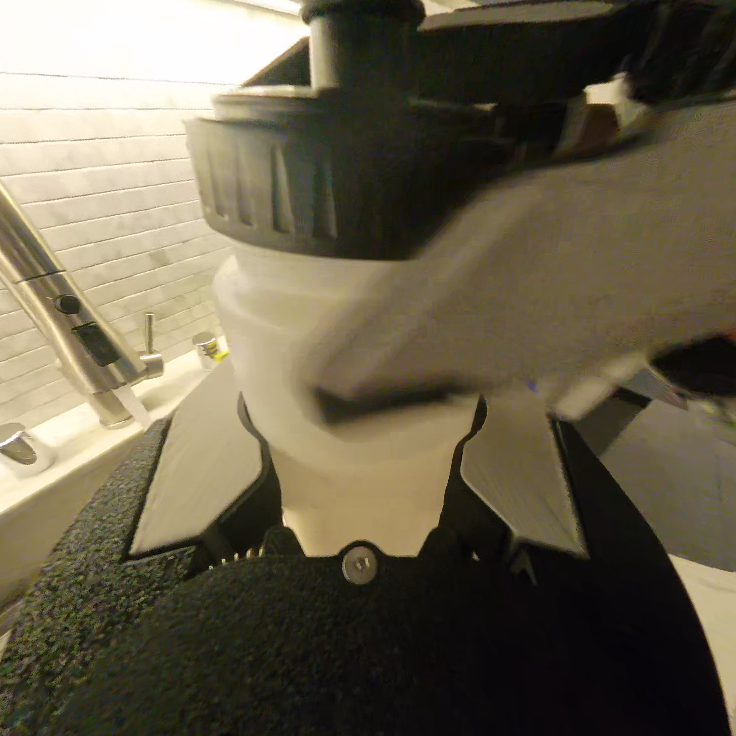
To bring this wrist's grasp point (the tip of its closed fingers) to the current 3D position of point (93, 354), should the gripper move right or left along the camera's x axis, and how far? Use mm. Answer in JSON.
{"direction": "left", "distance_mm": 194}

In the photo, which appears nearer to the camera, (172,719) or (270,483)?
(172,719)

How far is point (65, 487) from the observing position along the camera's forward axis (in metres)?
0.416

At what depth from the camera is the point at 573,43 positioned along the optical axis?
0.251 ft

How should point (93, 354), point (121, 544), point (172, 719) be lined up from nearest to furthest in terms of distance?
point (172, 719) → point (121, 544) → point (93, 354)

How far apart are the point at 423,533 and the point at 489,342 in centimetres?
7.3

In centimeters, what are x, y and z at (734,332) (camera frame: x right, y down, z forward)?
(7.0, -0.7, 5.9)

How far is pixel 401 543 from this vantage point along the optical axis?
9.6 cm

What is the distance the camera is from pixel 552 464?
0.244 feet

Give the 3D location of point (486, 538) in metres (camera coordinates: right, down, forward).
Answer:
(0.026, 0.037, 0.068)

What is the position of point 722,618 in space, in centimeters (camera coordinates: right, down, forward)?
(32.6, 23.0, 28.4)

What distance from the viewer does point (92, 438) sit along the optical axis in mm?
450

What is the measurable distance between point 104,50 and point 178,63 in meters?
0.083

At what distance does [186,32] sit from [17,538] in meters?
0.688

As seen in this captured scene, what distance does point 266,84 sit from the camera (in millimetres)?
82

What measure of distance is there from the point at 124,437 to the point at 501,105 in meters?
0.566

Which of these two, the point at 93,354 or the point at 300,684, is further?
the point at 93,354

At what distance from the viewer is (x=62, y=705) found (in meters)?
0.041

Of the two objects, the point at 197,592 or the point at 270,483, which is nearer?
the point at 197,592

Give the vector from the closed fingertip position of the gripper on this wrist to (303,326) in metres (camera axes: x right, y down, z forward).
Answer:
(-0.011, 0.007, -0.099)

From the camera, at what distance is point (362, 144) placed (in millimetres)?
39

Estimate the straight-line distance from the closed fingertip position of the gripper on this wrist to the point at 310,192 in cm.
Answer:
11.1

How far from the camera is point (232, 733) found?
0.037 meters

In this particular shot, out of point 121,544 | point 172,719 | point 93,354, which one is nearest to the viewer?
point 172,719

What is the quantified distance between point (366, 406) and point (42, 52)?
545 millimetres

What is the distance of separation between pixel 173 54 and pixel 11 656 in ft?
1.994
